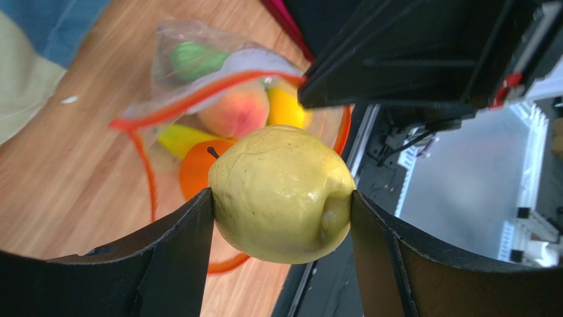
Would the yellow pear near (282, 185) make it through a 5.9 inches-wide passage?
Yes.

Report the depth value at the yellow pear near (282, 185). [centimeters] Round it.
12 centimeters.

